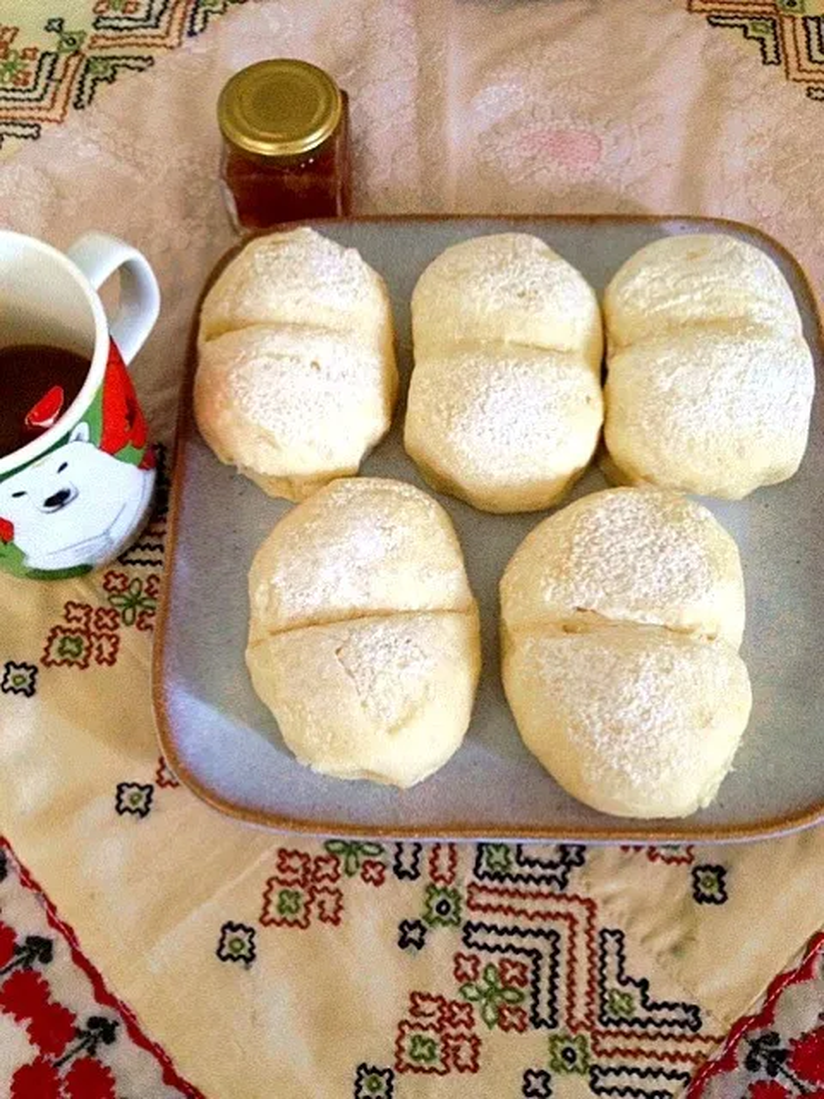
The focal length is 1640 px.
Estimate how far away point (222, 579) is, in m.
0.592
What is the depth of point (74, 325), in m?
0.563
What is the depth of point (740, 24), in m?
0.738
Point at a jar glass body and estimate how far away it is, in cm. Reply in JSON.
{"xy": [289, 182], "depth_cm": 64.8}
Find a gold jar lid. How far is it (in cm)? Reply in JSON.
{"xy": [278, 109], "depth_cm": 63.2}
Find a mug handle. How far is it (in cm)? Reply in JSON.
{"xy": [131, 285], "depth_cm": 57.9}
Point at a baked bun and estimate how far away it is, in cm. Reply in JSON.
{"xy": [629, 649], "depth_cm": 54.1}
